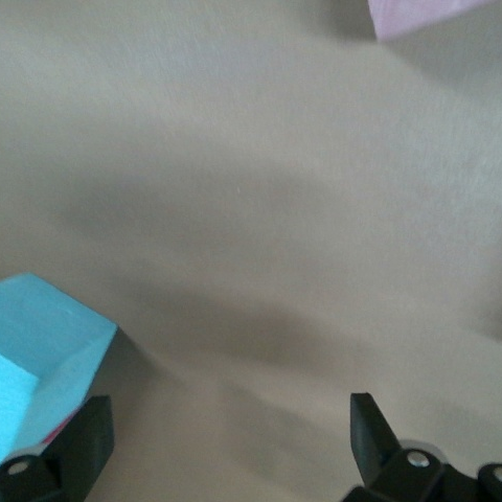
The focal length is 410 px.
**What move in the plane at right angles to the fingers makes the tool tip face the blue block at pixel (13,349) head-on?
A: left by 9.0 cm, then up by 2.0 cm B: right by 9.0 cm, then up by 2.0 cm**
A

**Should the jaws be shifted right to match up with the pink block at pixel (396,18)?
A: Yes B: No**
A

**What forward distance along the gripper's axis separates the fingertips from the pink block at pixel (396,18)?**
0.8 cm

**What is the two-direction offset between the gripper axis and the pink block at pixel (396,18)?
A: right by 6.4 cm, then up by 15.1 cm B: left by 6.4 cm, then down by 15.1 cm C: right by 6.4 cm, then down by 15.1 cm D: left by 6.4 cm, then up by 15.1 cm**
A

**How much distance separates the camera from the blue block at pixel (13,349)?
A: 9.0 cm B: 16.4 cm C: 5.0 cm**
B

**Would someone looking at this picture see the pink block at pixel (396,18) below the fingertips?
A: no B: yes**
A

